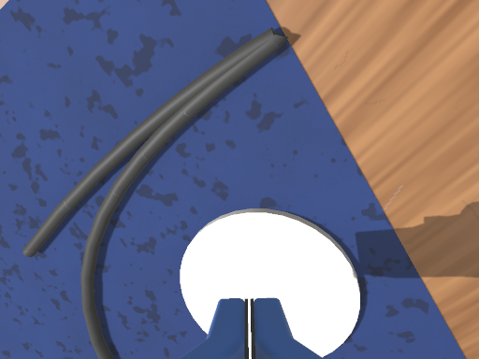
Q: by how far is the point at 316,27 above or below the gripper axis in the wrist cam image
(in centimetres) Roughly is fine.
A: 10 cm up.
Q: Distance the end effector must still advance to draw even with the coaster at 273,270? (in centimetres) Roughly is fine.
A: 5 cm.
Q: Left of the end effector or right of it, where's the coaster?
A: Right.
Q: The point at 10,309: nearer than 40 cm to the end effector's fingertips?
A: Yep.
Q: In the left-right direction, how far is the point at 211,311 from the fingers? (in centimetres) Roughly is fine.
A: 2 cm to the left.
Q: Depth of the point at 316,27 from the viewer? (in centimetres) Roughly is fine.
A: 14 cm.
